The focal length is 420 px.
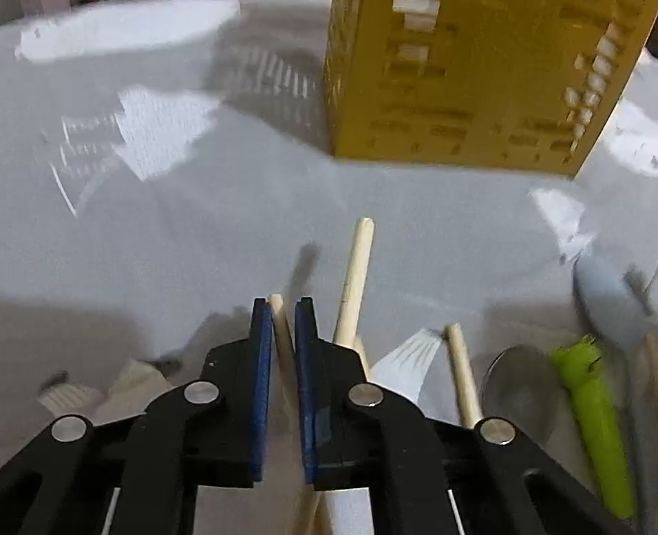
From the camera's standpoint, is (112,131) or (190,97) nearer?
(112,131)

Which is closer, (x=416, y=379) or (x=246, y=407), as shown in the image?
(x=246, y=407)

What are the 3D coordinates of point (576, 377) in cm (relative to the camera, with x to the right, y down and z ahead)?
(9.8, 4.6, 14.4)

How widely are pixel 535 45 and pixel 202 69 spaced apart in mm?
185

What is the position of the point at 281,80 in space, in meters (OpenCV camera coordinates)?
(-0.027, -0.108, 0.229)

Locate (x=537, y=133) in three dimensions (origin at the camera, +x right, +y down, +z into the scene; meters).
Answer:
(0.110, -0.064, 0.194)

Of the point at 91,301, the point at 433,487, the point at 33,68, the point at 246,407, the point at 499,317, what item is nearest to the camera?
the point at 433,487

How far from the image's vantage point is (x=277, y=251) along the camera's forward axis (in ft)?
0.550

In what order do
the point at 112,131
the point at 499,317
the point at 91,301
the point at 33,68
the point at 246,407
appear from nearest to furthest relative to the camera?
the point at 246,407, the point at 91,301, the point at 499,317, the point at 112,131, the point at 33,68

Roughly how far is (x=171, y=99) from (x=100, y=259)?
10.6 centimetres

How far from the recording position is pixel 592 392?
0.460ft

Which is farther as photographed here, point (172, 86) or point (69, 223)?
point (172, 86)

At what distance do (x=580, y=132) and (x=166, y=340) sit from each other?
22.4 centimetres

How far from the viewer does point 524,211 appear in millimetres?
198

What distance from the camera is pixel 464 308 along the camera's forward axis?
16.5 cm

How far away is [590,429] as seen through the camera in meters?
0.135

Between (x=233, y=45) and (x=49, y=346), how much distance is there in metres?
0.212

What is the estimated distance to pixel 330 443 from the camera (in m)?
0.071

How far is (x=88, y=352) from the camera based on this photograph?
0.133 metres

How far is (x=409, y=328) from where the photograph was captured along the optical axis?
0.157 metres

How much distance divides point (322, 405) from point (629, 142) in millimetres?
309

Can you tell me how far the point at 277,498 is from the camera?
119 millimetres

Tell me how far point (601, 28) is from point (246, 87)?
19.2 centimetres
